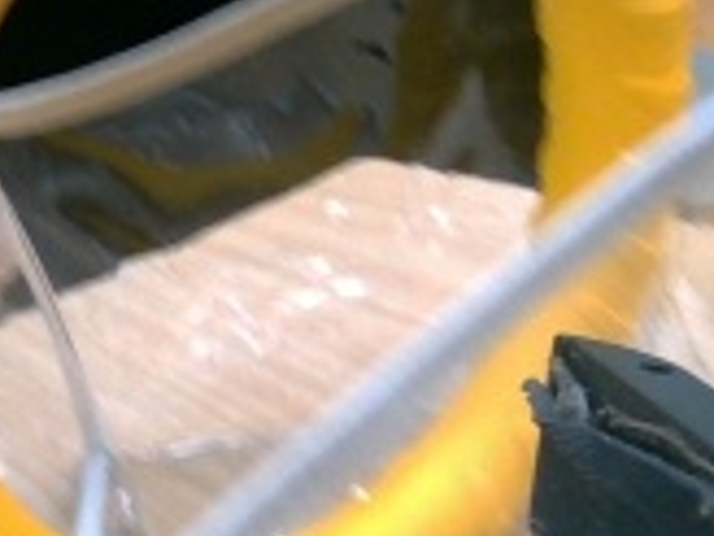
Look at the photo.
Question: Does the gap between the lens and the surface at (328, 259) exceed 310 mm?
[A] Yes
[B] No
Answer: A

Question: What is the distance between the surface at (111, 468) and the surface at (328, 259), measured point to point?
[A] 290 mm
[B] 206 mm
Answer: B

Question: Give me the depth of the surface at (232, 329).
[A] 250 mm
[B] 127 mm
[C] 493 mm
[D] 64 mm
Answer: C

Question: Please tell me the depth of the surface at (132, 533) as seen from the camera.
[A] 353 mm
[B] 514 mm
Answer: A

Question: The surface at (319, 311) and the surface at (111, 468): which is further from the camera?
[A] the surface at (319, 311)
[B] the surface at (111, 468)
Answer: A

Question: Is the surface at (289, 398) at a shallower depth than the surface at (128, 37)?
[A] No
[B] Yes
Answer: B

